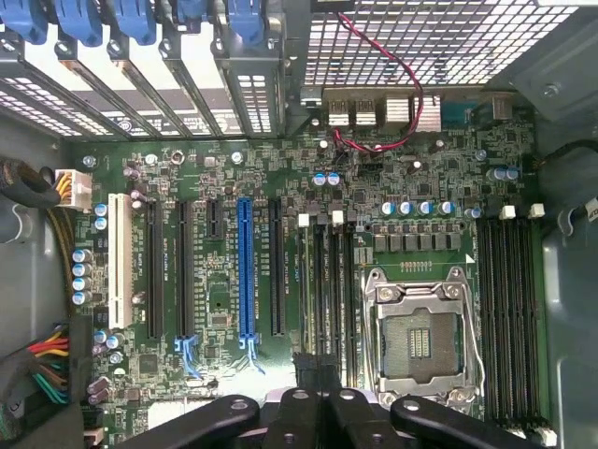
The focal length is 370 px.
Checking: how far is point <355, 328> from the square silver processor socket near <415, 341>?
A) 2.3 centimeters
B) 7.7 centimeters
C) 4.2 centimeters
C
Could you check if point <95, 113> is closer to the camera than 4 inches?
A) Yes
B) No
B
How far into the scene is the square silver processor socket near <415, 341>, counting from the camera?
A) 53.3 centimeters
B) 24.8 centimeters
B
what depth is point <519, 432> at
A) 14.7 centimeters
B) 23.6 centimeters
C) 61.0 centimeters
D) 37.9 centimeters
B
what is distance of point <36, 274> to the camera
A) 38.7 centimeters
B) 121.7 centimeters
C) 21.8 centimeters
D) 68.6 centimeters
C
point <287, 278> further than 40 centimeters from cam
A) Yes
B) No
B
